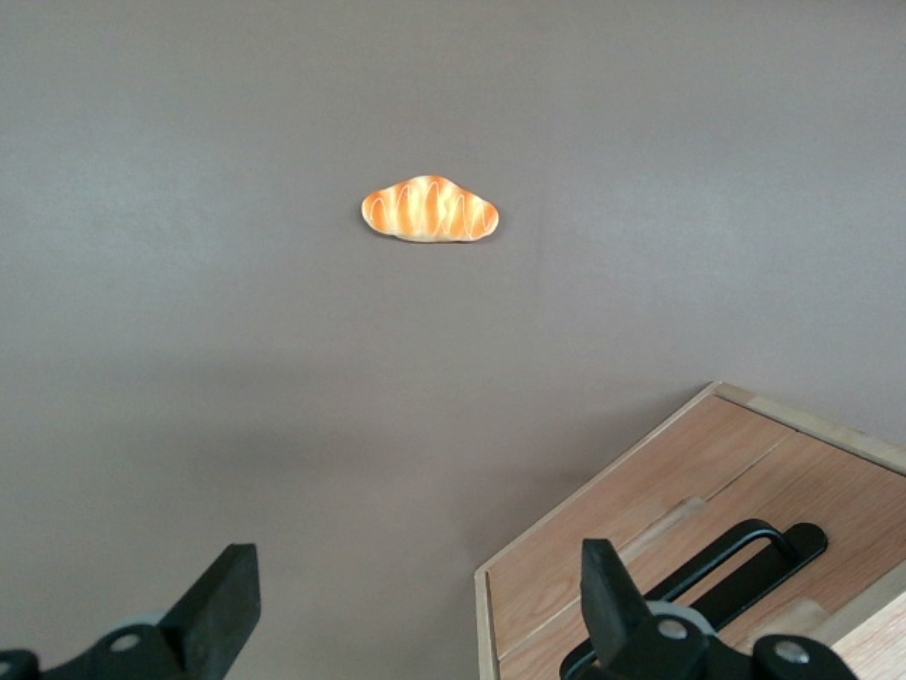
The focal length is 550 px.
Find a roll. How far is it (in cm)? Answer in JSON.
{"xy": [429, 210], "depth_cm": 52.8}
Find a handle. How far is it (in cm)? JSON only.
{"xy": [736, 560], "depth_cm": 36.2}
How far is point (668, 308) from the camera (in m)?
0.573
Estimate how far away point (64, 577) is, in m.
0.598
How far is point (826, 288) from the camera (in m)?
0.572
